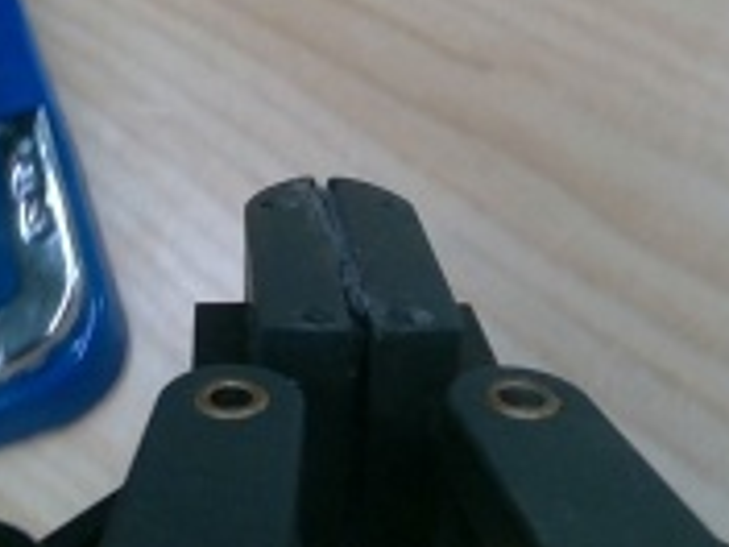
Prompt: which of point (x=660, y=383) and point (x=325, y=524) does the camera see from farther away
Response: It would be point (x=660, y=383).

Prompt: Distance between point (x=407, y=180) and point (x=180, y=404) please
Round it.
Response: Around 10 cm.

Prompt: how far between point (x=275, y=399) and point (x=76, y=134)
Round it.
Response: Somewhere around 11 cm.

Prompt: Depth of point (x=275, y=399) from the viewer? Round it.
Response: It's roughly 7 cm from the lens.

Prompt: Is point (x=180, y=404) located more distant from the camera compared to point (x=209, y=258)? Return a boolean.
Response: false

